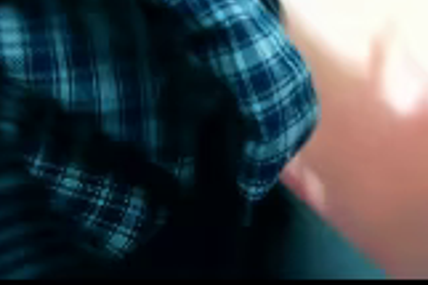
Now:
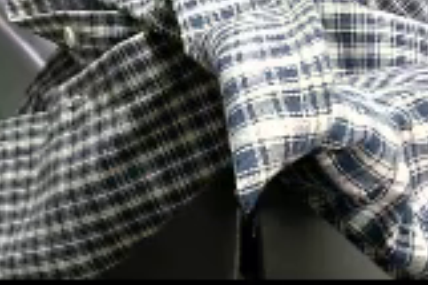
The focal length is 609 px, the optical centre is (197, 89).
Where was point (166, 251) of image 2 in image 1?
on the gripper
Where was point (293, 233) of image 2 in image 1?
on the gripper
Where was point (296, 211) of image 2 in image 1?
on the gripper
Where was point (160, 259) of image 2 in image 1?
on the gripper
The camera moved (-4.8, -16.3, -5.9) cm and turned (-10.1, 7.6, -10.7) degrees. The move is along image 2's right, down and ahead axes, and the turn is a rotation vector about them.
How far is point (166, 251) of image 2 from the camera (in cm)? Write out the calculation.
Same point in image 1: it moves with the camera, so can't triangulate
Depth by eye: about 11.2 cm
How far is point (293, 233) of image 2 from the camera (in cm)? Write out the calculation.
Same point in image 1: it moves with the camera, so can't triangulate
Depth by eye: about 12.5 cm
